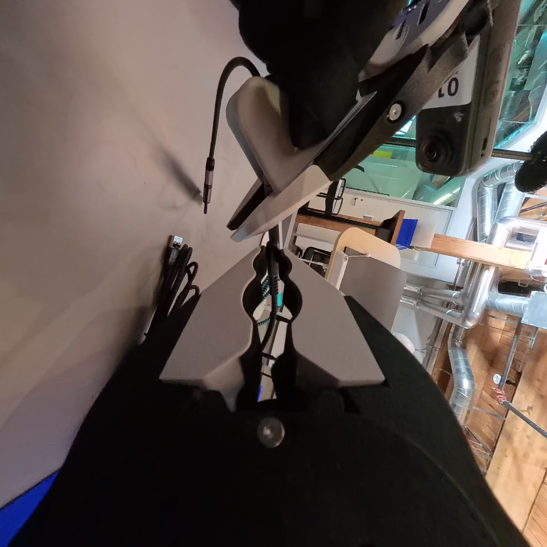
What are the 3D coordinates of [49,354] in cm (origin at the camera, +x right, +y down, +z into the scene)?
(-14.7, 5.3, 15.1)

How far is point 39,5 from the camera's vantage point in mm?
106

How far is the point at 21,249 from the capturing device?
0.123 metres

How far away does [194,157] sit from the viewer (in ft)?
0.752

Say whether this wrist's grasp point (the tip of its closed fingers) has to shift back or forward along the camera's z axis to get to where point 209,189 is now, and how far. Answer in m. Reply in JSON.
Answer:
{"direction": "forward", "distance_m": 0.090}

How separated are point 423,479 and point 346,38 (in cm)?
13.5

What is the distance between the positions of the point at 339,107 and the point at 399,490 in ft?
0.424

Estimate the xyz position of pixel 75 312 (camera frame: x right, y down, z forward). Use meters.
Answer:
(-0.137, 0.027, 0.159)

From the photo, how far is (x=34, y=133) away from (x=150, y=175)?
7.4cm

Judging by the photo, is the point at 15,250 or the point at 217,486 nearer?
the point at 217,486

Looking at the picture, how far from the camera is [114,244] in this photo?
0.569ft

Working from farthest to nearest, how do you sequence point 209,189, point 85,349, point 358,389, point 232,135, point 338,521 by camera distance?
point 232,135, point 209,189, point 85,349, point 358,389, point 338,521

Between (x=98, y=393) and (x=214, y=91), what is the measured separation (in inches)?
11.86

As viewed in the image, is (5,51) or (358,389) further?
(5,51)

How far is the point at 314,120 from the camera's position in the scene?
4.13 inches

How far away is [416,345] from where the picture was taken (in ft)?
14.174

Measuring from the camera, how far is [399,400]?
5.9cm

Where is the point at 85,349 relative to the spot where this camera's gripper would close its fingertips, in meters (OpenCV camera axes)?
(-0.143, 0.073, 0.021)

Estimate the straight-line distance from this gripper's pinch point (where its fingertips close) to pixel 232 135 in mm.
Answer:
208

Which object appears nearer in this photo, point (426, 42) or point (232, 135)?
point (426, 42)

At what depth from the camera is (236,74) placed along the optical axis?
0.258 metres

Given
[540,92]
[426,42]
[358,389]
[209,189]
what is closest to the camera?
[358,389]

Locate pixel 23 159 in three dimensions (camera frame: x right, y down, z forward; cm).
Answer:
(-12.5, -5.7, 11.5)

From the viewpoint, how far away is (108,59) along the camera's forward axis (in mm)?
137

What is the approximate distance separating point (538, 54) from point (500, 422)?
5064 mm

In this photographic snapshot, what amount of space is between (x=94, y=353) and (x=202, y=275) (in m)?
0.145

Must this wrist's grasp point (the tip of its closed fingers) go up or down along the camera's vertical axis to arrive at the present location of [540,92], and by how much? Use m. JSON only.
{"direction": "up", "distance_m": 2.281}
